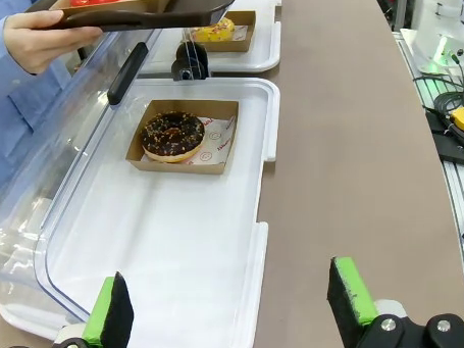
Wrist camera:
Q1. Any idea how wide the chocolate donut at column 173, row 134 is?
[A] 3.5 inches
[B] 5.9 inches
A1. A

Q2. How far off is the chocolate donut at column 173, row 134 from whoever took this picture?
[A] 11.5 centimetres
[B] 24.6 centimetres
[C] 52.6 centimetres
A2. C

